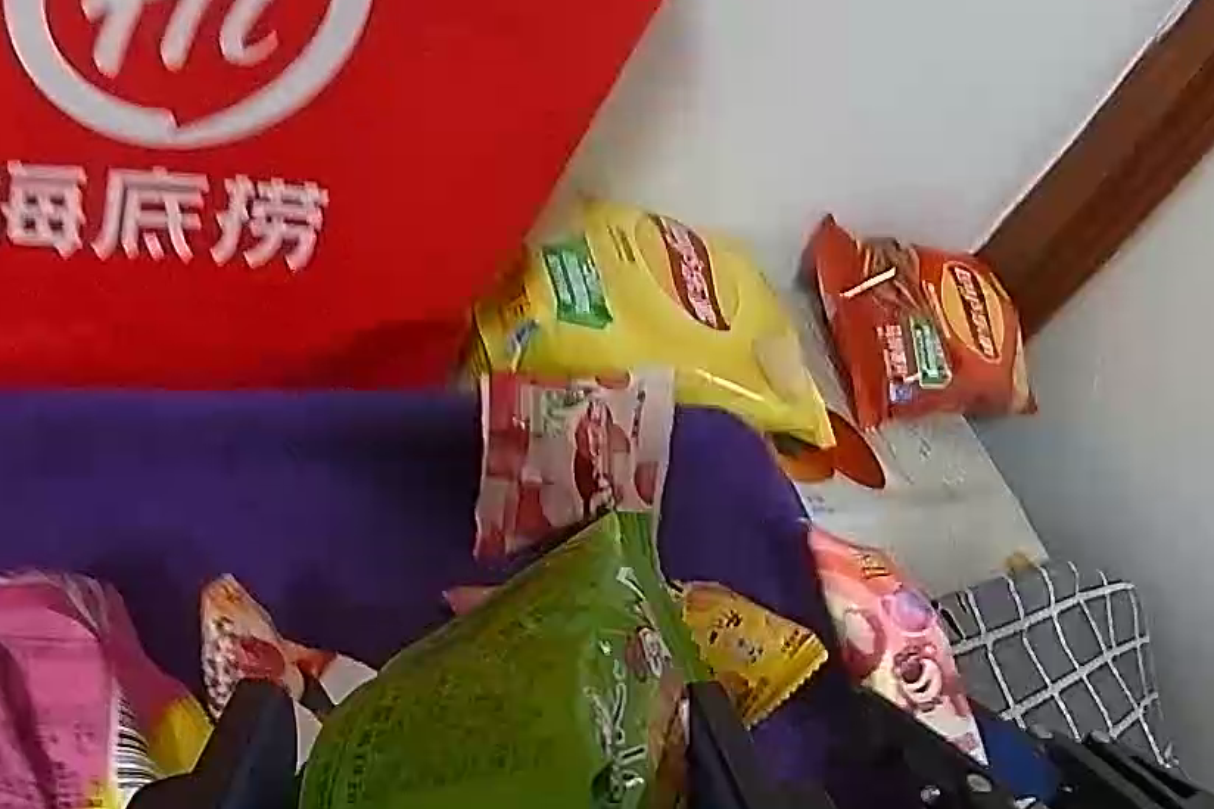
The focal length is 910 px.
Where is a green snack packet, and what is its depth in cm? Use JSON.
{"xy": [507, 768], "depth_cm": 8.8}
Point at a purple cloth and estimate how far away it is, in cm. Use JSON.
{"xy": [335, 501], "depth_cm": 28.7}
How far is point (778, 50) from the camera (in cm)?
37.5
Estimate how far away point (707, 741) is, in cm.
9.9
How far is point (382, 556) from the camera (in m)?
0.29
